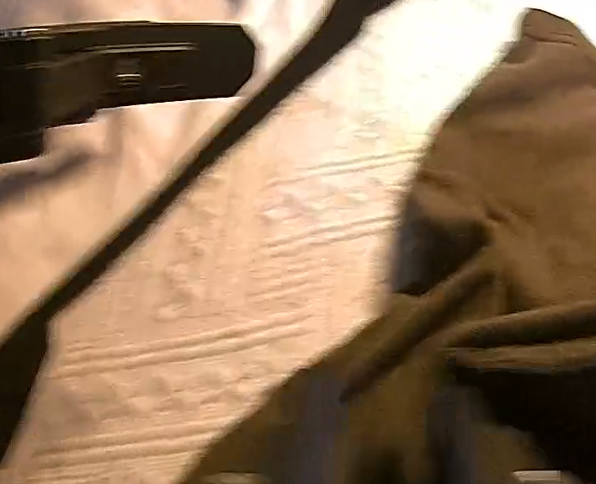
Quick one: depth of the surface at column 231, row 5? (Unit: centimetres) approx. 24.8 cm
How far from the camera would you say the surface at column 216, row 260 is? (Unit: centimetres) approx. 18.8 cm
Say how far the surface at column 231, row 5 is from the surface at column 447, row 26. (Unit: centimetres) approx. 11.6 cm
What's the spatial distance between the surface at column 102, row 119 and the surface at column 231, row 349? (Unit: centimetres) approx. 11.2 cm
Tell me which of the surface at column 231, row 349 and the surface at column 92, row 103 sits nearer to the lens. the surface at column 92, row 103
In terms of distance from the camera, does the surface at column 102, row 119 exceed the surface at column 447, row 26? nope
